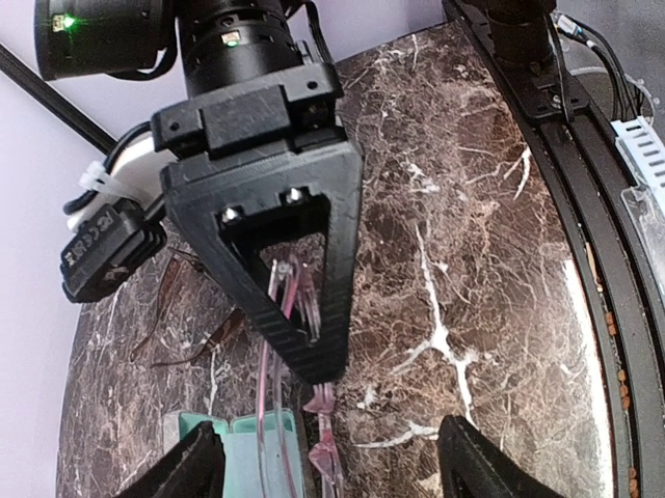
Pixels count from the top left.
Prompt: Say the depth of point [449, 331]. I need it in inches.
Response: 9.6 in from the camera.

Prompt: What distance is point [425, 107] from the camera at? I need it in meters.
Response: About 0.353 m.

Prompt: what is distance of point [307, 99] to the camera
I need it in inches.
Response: Maybe 4.0 in.

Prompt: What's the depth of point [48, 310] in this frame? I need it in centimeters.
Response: It's roughly 49.6 cm from the lens.

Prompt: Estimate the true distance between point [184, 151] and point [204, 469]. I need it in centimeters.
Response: Around 9.5 cm, point to point.

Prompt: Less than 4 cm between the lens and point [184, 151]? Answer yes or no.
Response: no

